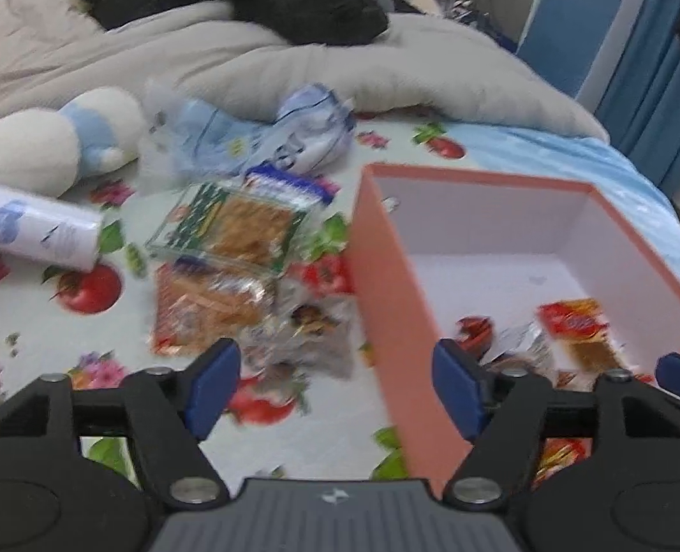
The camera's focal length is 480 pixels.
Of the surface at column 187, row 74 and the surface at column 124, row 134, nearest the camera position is the surface at column 124, row 134.
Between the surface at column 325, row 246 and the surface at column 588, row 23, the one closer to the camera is the surface at column 325, row 246.
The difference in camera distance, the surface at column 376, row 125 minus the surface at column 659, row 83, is -104.0 cm.
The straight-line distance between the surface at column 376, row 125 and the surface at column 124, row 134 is 42.1 cm.
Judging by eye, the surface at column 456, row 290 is 51.7 cm from the camera.
